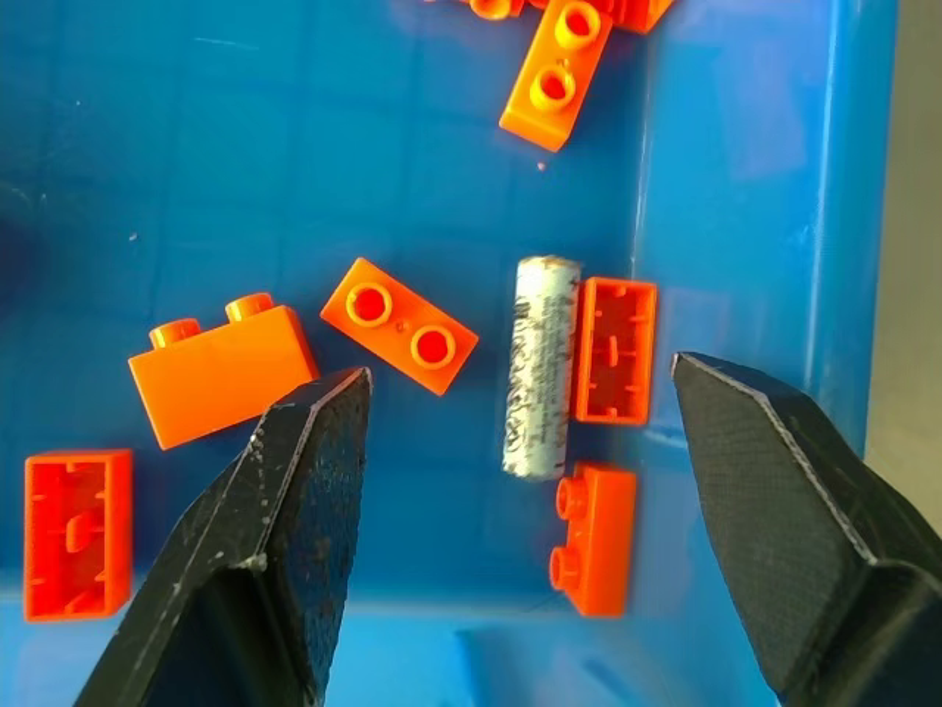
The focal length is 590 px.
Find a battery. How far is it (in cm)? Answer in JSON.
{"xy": [548, 279], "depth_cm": 12.7}
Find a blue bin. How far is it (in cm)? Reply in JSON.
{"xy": [203, 153], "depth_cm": 12.6}
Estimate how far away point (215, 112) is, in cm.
12.6
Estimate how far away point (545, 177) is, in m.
0.135
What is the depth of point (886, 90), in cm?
8.6
